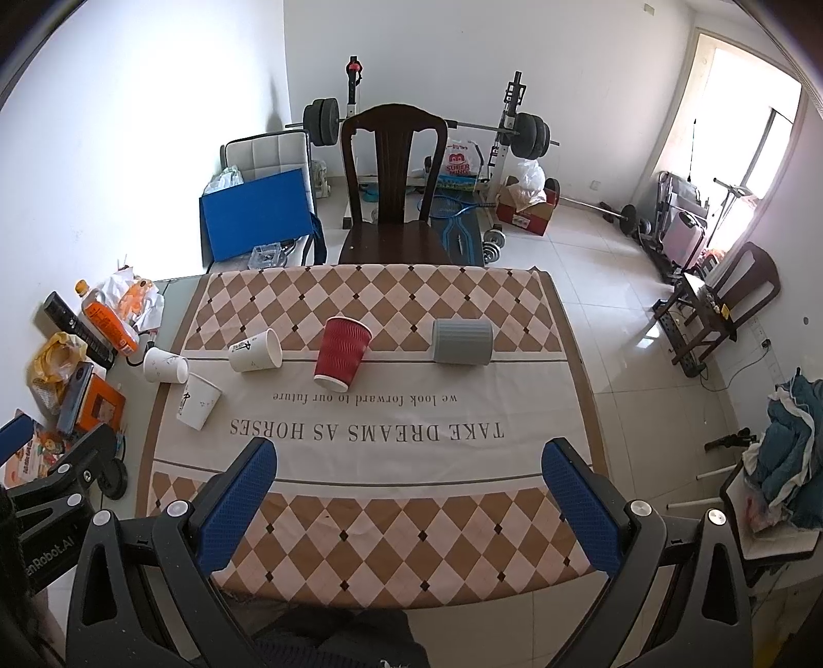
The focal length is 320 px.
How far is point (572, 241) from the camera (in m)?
2.09
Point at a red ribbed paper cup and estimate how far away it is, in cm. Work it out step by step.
Position in the image: (344, 344)
Endpoints: (320, 347), (361, 361)
Span in pixels = √((361 - 320)² + (361 - 347)²) = 43 px
Real span ≈ 7.5 cm
Depth = focal length · real span / span in pixels = 320 · 7.5 / 43 = 55.8 cm
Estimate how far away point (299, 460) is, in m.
0.49
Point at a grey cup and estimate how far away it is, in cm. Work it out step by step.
Position in the image: (461, 341)
Endpoints: (432, 342), (493, 342)
Span in pixels = 493 - 432 = 61 px
Real span ≈ 10.6 cm
Depth = focal length · real span / span in pixels = 320 · 10.6 / 61 = 55.6 cm
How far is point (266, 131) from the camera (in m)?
1.45
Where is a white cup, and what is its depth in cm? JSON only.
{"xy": [258, 353], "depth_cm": 52.3}
